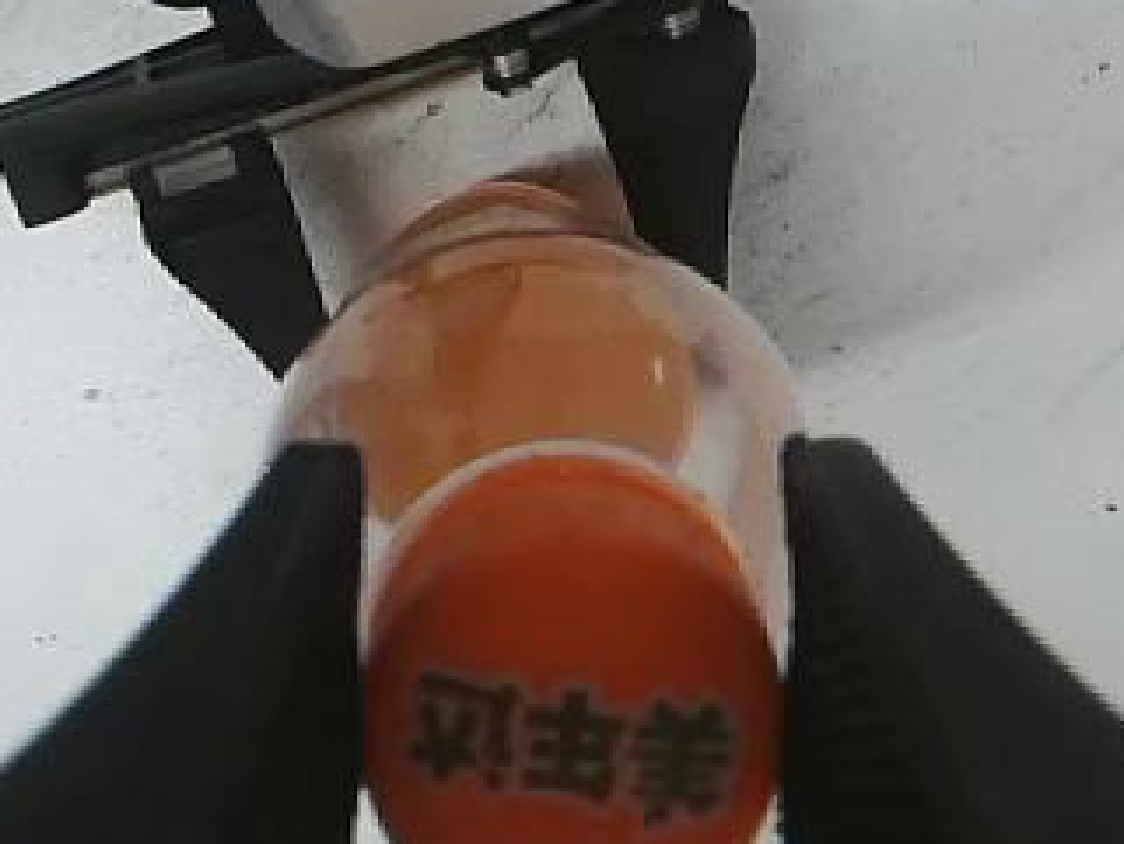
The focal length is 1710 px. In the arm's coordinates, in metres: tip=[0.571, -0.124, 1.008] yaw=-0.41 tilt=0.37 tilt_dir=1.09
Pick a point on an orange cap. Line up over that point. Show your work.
Orange cap: pixel (572, 733)
Spot straight below the gripper: (580, 588)
Error right in the picture ~ -0.001 m
Error up in the picture ~ -0.005 m
Picture right, in the arm's axes = (cos(yaw), sin(yaw)) = (cos(-0.41), sin(-0.41)) = (0.917, -0.399)
Picture up, in the arm's axes = (-sin(yaw), cos(yaw)) = (0.399, 0.917)
Move = error right * picture right + error up * picture up = -0.001 * (0.917, -0.399) + (-0.005) * (0.399, 0.917) = (-0.003, -0.004) m
New position = tip + move = (0.571, -0.124) + (-0.003, -0.004) = (0.568, -0.128) m
Distance to move = sqrt((-0.003)**2 + (-0.004)**2) = 0.005 m
Lined up already (within 0.02 m)? 0.005 < 0.02, so yes
